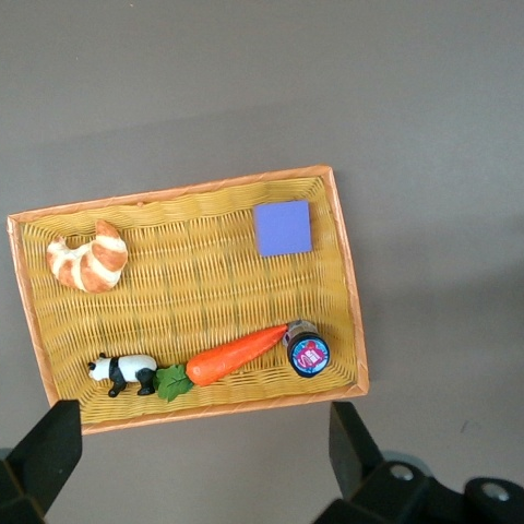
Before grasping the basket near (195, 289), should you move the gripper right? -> No.
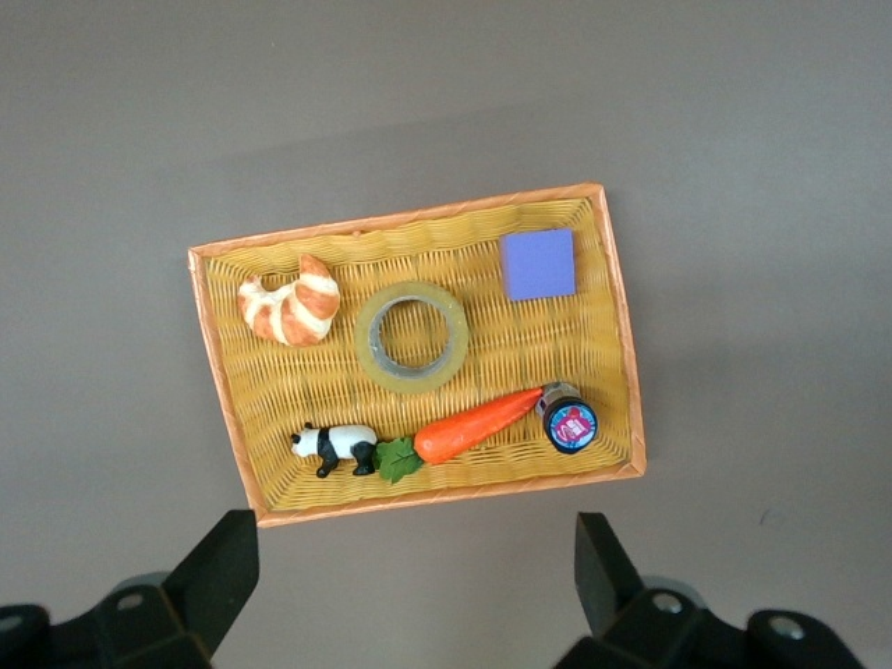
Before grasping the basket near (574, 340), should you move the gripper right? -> Yes.
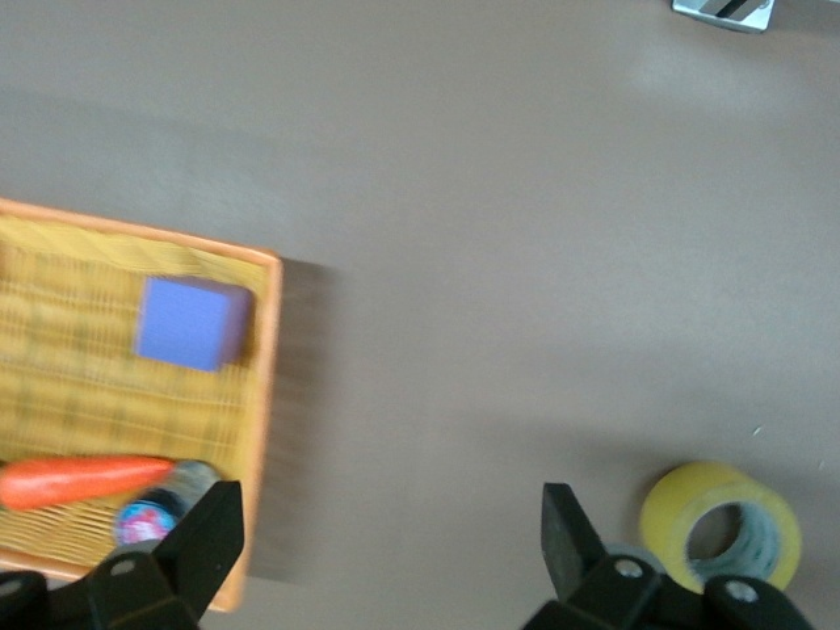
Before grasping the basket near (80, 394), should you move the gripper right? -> No.
